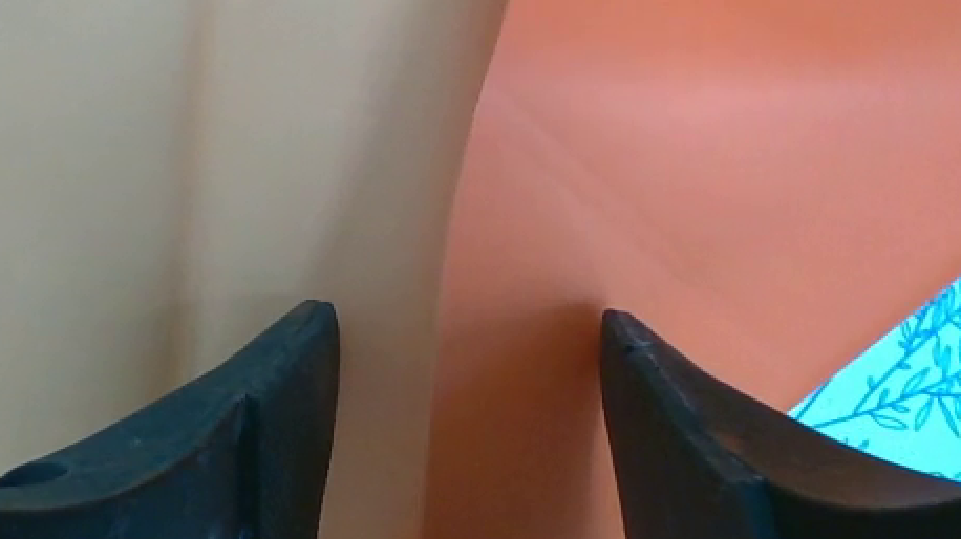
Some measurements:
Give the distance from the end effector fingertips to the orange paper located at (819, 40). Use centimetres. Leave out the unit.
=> 9.4
